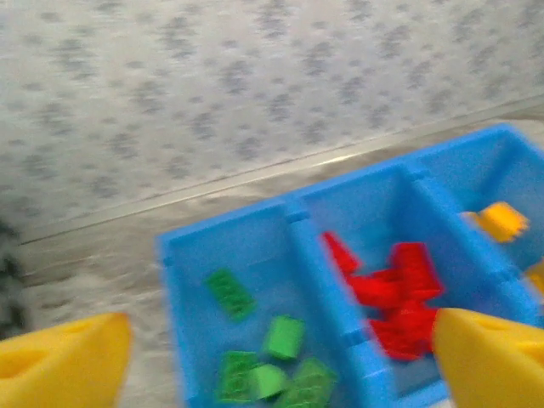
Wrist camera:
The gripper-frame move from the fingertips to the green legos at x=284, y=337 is 5 mm right, 213 mm down and 194 mm forward.
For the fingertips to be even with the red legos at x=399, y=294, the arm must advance 240 mm.
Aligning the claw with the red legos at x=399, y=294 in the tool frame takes 141 mm right and 192 mm down.
